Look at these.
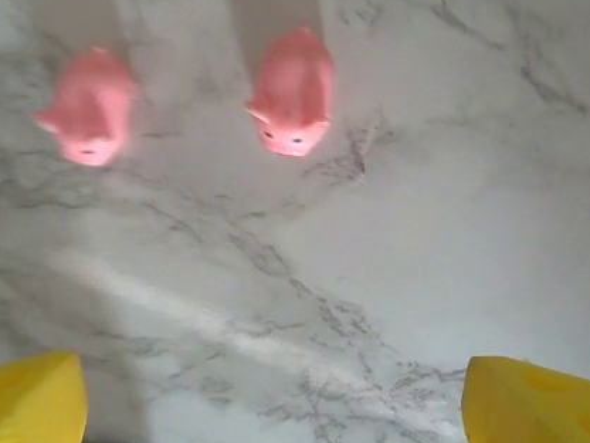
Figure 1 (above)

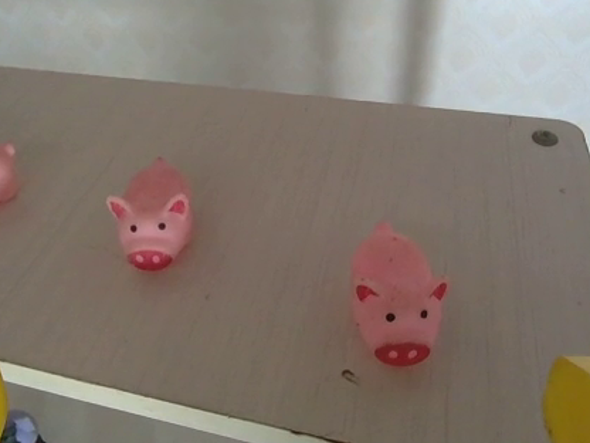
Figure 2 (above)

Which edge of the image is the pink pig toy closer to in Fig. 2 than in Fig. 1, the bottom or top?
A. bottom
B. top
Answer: A
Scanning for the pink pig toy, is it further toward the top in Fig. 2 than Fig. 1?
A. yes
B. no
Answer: B
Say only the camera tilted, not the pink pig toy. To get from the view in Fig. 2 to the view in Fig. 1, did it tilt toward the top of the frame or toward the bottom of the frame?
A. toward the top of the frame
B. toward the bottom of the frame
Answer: B
